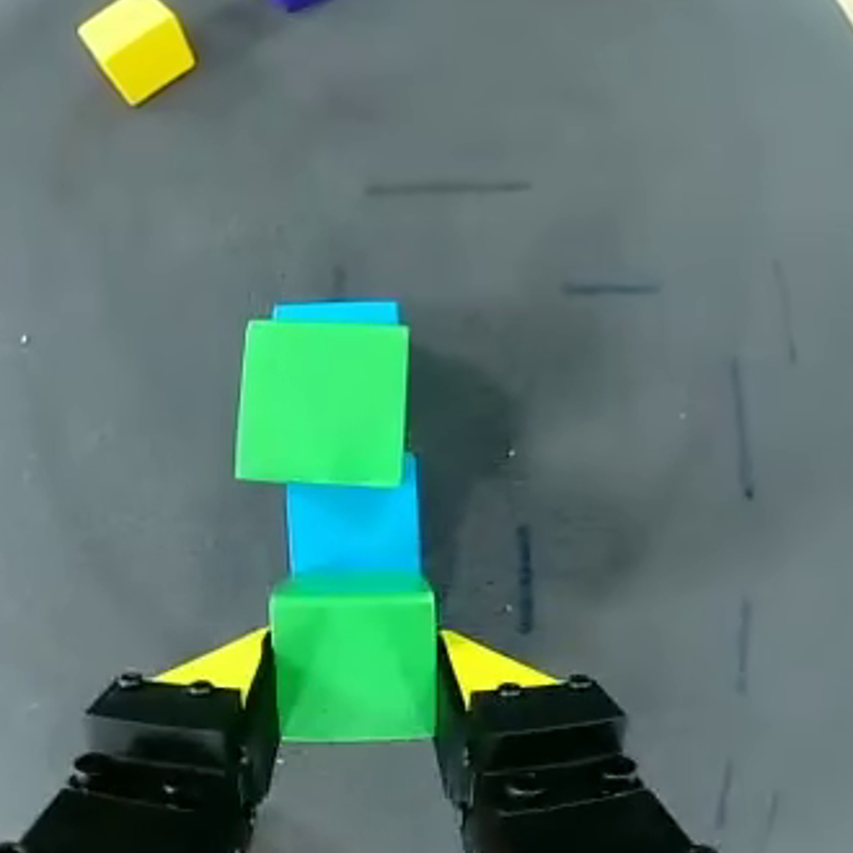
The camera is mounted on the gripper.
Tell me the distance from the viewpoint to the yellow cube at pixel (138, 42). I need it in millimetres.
I'd say 138 mm.
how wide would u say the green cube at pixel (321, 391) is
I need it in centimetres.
Just about 2.9 cm.
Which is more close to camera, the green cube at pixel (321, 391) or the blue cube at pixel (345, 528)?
The green cube.
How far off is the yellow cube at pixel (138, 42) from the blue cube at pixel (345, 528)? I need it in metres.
Around 0.174 m.
